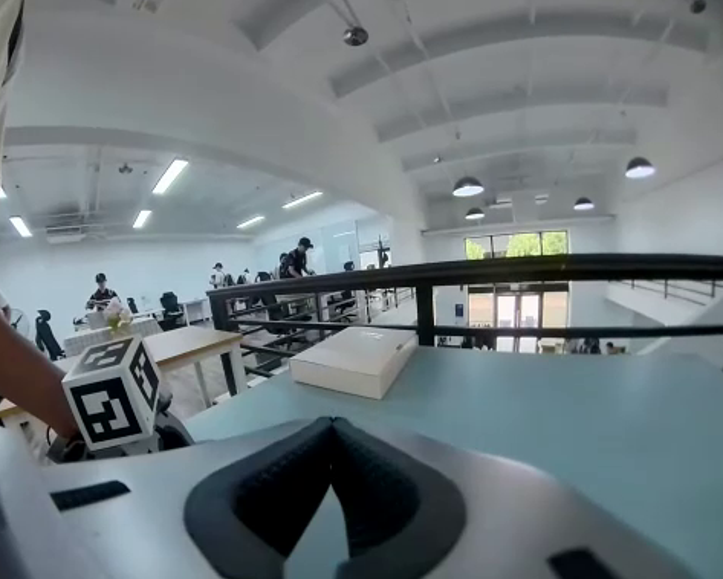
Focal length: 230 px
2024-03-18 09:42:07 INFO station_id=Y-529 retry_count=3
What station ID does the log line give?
Y-529

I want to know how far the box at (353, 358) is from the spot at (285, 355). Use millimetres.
Between the box at (353, 358) and the spot at (285, 355), the distance is 818 millimeters.

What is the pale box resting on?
The light blue table.

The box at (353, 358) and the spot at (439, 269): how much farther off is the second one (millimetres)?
Seen from the camera, the spot at (439, 269) lies further off than the box at (353, 358) by about 227 millimeters.

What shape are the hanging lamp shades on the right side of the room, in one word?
Dome

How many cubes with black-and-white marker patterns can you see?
There is one cube with marker patterns.

